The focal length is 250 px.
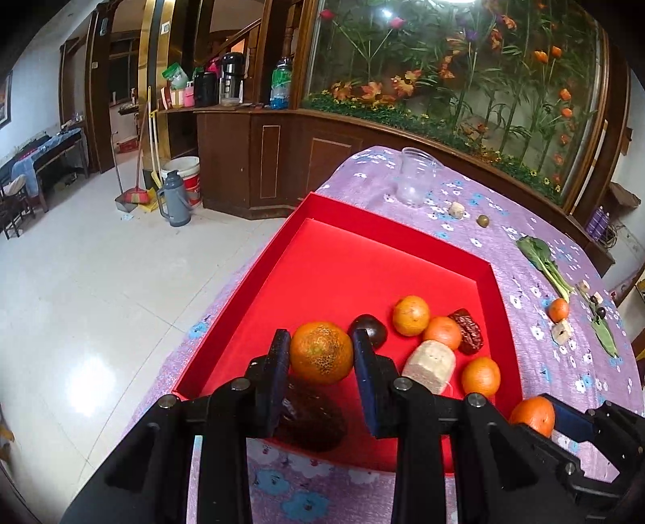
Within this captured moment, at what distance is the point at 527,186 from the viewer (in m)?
1.023

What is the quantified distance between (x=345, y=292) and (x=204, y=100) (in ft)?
5.158

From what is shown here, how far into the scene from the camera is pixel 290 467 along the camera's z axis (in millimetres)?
116

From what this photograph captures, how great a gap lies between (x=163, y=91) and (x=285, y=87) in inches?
37.02

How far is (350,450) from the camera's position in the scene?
4.86 inches

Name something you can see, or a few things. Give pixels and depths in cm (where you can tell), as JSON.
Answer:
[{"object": "dark plum", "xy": [373, 329]}, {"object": "clear plastic cup", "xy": [415, 177]}, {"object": "mottled orange", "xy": [321, 353], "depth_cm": 10.5}, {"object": "bright orange", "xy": [533, 415]}, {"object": "red date", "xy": [468, 331], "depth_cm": 18.6}, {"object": "red tray", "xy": [403, 250], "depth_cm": 27.6}]

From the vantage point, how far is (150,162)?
1.505 metres

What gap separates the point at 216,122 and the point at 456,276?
1.504 meters

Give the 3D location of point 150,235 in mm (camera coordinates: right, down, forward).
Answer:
(-1152, -246, 1366)

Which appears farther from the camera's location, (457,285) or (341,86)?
(341,86)

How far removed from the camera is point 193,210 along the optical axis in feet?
5.301

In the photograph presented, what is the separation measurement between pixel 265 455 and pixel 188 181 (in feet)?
5.800

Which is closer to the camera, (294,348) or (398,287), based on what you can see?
(294,348)

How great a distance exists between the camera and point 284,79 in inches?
41.34

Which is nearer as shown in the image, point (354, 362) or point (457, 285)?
point (354, 362)

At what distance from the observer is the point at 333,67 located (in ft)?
3.410

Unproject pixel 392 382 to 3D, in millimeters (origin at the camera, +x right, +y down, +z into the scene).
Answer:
(25, 40, 80)

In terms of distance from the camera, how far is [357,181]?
41.0 centimetres
